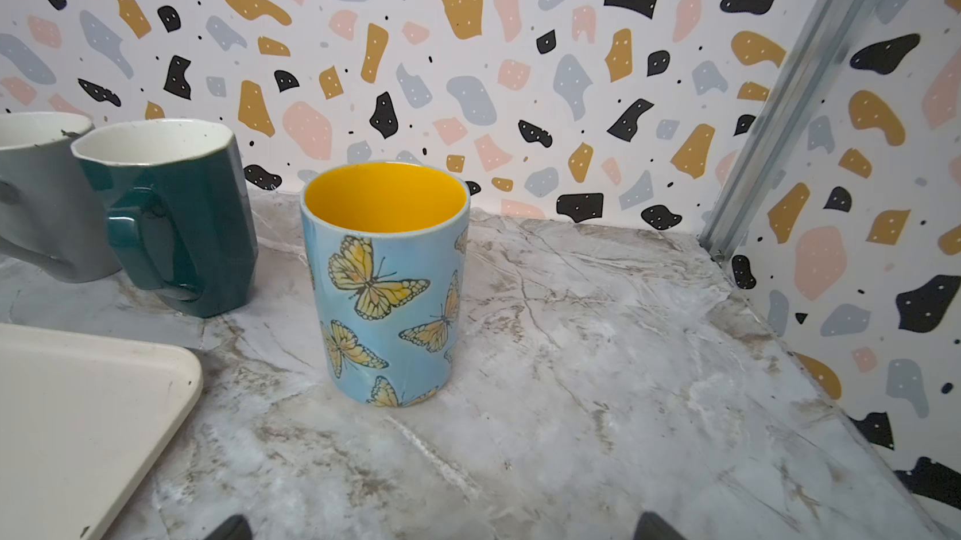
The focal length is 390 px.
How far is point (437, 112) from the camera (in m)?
0.431
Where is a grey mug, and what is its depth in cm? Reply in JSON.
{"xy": [20, 192], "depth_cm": 25.3}
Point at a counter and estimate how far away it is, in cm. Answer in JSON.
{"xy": [587, 419], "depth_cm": 24.2}
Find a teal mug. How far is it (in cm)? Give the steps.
Location: (181, 217)
Edges: (107, 232), (249, 201)
Size in pixels = √((249 - 107)² + (232 - 201)²) = 145 px
Physical size ≈ 8.6 cm
Distance = focal length · physical size / size in pixels = 390 · 8.6 / 145 = 23.1 cm
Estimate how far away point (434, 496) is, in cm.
19.9
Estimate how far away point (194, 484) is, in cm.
19.6
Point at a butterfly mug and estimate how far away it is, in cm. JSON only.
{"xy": [386, 283], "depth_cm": 17.6}
